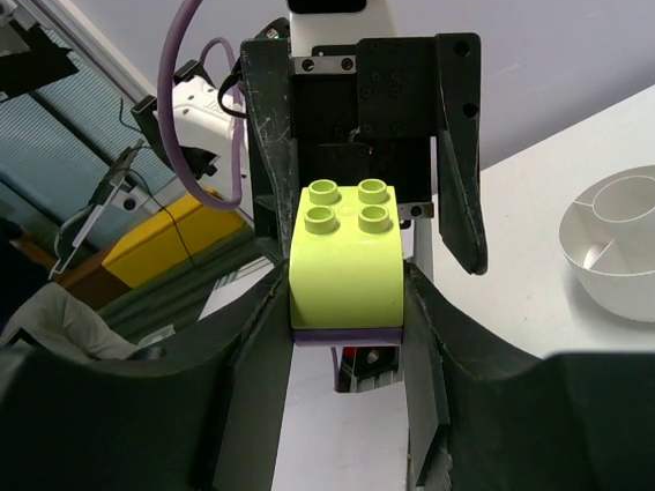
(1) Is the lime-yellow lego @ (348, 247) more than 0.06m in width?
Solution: Nope.
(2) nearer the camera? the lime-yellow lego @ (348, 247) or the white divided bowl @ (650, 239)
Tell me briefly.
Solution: Going with the lime-yellow lego.
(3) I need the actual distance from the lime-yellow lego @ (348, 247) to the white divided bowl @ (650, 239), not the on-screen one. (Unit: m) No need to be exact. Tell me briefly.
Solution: About 0.39m, straight-line.
